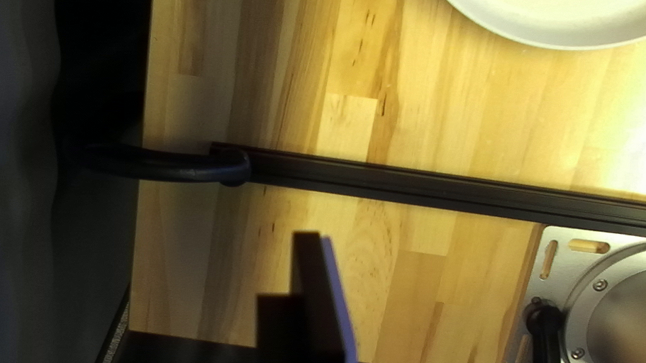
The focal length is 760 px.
depth at the spot at (373, 19) (millimetres): 499
the spot at (484, 199) depth value (millimetres): 531
the spot at (355, 239) z distance from camera (millimetres): 541
the spot at (196, 210) ↔ the spot at (392, 93) distance (millimetres): 156
sensor-to-spot at (492, 230) distance (millimetres): 543
the spot at (52, 66) observed depth (millimetres): 577
distance camera to the spot at (392, 93) (millimetres): 513
distance camera to the spot at (196, 210) (millimetres): 528
